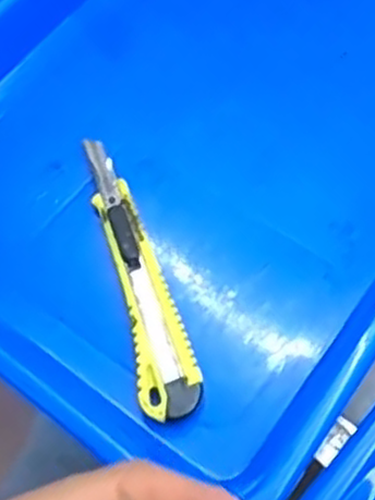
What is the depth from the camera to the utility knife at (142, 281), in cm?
32.7
